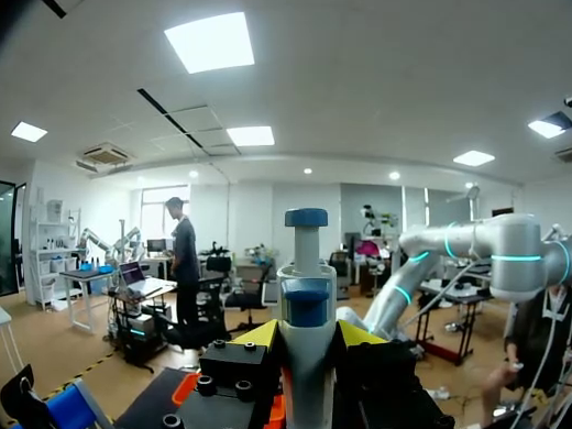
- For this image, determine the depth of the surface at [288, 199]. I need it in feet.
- Estimated at 17.5 feet.
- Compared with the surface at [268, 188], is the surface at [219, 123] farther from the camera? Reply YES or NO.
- NO
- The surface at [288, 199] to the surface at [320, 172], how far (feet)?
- My estimate is 3.6 feet.
